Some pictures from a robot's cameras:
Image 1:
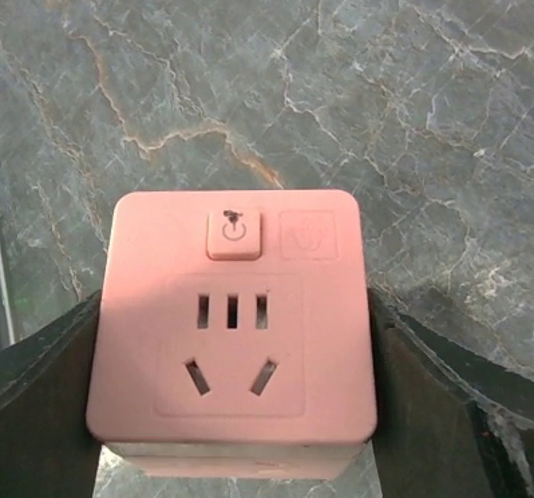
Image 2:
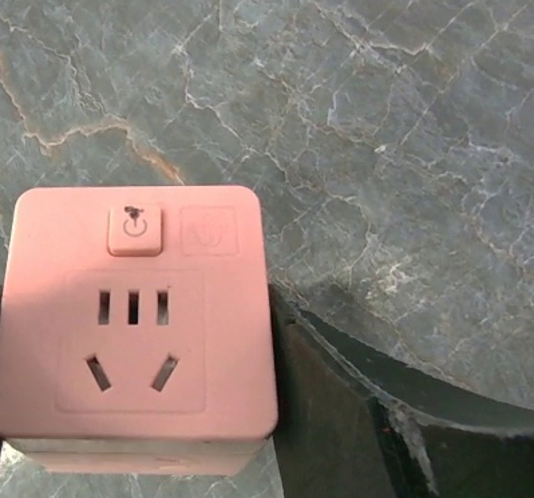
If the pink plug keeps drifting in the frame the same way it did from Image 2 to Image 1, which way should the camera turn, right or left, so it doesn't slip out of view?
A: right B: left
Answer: A
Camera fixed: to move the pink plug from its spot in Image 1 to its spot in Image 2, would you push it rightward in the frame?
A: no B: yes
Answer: A
